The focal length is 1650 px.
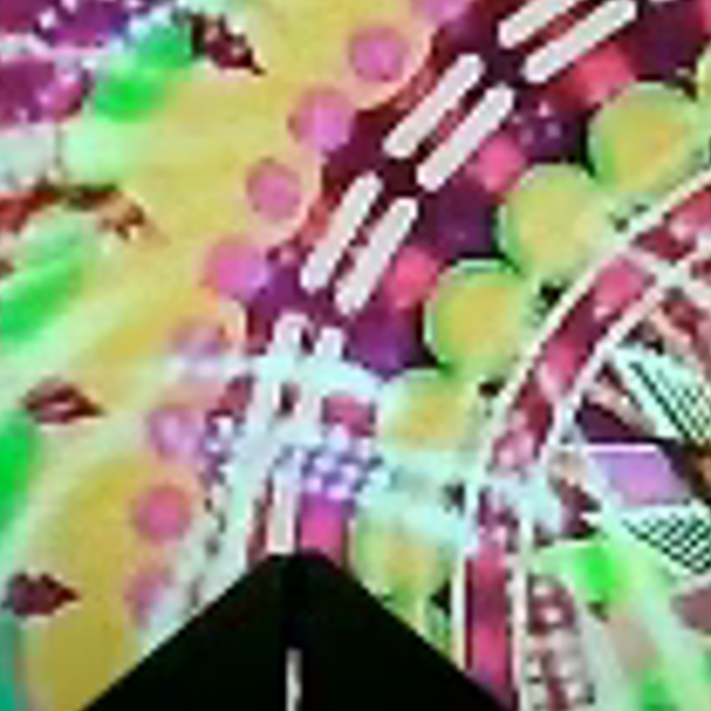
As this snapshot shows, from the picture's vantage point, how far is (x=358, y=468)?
1.624 ft

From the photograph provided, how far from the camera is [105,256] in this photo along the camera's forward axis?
19.28 inches

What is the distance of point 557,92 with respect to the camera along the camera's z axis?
0.483 meters

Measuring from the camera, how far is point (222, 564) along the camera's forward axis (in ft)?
1.635

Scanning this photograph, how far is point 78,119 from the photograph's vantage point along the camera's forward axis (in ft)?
1.592

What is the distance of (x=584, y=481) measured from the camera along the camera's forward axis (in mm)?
493

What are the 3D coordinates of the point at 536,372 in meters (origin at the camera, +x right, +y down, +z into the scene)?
(0.054, 0.005, 0.491)

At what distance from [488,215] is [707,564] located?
0.401 ft

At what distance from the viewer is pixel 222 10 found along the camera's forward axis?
481 millimetres

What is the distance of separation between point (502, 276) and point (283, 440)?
0.082 meters

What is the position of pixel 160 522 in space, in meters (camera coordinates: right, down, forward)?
(-0.059, 0.051, 0.498)

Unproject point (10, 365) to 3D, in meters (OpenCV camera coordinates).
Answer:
(-0.104, 0.003, 0.494)

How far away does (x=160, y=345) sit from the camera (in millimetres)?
492

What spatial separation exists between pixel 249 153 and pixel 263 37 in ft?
0.113

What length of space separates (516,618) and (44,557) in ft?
0.473

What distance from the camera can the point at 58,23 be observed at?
1.581ft

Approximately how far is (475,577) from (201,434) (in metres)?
0.093

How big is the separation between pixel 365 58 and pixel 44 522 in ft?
0.559
